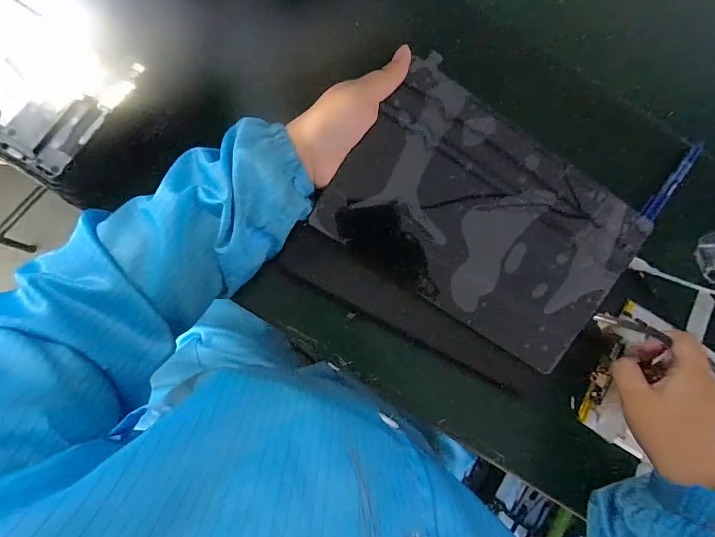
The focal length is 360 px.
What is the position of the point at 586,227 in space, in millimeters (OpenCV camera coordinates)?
(186, -34, 292)

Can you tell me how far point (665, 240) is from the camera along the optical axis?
41.0 centimetres

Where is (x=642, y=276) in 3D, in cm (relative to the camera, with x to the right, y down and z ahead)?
(27.5, 0.8, 34.6)

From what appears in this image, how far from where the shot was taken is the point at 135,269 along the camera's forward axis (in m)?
0.23

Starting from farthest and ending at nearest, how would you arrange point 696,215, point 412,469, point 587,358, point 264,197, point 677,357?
point 696,215
point 587,358
point 677,357
point 264,197
point 412,469

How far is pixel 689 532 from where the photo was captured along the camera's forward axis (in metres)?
0.25

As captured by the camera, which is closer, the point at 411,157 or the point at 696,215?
the point at 411,157

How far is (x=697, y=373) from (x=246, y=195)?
36.4cm

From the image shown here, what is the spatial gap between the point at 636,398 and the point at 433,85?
29.4cm

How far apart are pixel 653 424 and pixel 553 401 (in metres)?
0.07

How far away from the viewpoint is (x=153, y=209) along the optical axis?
0.779ft

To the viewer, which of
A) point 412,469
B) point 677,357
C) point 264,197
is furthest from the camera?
point 677,357

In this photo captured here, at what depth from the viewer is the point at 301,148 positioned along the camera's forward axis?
0.26 m

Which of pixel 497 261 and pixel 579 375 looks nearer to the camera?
pixel 497 261

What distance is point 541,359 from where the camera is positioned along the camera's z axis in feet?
0.99

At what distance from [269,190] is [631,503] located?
362 millimetres

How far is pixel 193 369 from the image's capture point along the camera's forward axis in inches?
17.73

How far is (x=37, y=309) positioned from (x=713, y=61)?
0.99m

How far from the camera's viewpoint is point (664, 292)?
13.65 inches

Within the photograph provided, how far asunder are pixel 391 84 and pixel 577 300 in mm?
227

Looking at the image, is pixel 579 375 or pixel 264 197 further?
pixel 579 375

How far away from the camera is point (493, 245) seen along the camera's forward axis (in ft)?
0.95

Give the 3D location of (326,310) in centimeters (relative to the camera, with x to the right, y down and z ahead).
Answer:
(-2.6, 3.6, 30.7)
